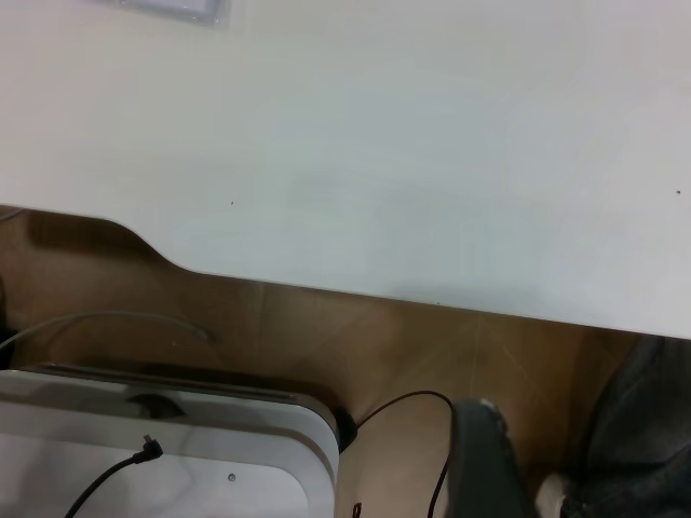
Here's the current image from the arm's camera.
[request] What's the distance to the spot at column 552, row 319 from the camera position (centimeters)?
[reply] 41.4 cm.
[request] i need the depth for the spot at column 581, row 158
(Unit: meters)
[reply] 0.411 m.
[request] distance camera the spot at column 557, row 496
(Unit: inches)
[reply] 46.6 in.
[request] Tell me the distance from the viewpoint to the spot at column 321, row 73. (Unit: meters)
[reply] 0.413 m.
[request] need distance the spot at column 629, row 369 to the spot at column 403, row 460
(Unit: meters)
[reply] 0.483 m.
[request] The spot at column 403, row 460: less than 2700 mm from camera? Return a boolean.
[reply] True
